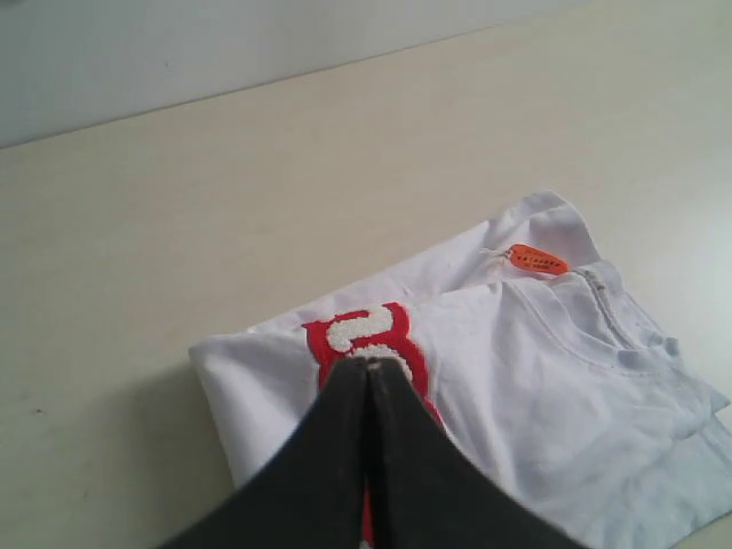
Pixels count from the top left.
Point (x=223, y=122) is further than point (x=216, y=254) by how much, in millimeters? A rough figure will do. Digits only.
79
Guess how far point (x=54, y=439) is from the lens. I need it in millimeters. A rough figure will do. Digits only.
333
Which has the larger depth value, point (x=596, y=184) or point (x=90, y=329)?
point (x=596, y=184)
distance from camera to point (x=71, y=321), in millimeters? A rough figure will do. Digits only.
376
